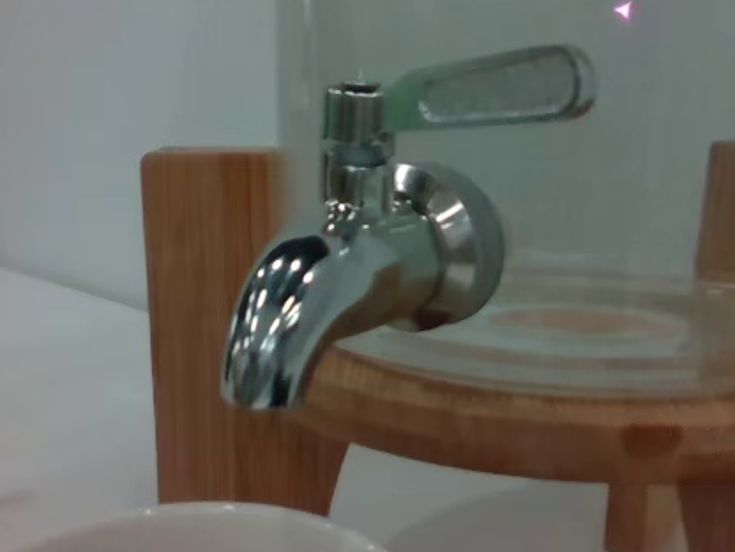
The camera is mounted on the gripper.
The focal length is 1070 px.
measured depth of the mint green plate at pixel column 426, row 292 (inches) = Not in frame
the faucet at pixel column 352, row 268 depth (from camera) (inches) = 7.3
